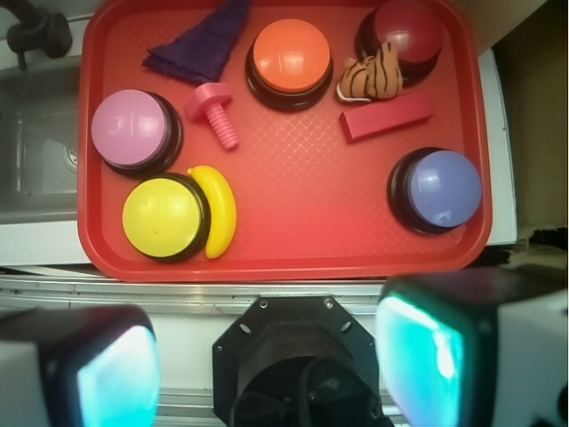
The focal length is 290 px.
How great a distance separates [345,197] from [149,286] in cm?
20.8

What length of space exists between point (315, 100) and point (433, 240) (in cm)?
18.5

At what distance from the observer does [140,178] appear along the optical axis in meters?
0.283

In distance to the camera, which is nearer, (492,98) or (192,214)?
(192,214)

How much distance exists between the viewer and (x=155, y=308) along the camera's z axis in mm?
276

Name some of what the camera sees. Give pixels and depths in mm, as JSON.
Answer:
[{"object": "small bright pink toy bolt", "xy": [215, 110], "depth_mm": 271}, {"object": "pink button", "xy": [134, 129], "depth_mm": 260}, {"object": "orange button", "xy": [289, 58], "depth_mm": 260}, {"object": "red tray", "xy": [302, 231], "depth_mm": 289}]

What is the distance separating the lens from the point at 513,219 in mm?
304

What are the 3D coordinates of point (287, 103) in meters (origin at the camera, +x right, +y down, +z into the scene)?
(0.017, -0.110, 0.282)

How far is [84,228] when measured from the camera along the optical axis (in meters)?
0.269

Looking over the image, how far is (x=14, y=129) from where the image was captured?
0.294 meters

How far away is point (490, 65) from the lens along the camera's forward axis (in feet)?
1.023

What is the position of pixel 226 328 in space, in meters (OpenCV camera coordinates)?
(-0.042, 0.106, 0.279)

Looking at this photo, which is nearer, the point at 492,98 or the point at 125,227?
the point at 125,227

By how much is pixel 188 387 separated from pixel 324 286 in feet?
0.537

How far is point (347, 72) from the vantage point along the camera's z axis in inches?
10.61

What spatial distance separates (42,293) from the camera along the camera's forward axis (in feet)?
0.918

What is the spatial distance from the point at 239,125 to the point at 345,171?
115 millimetres
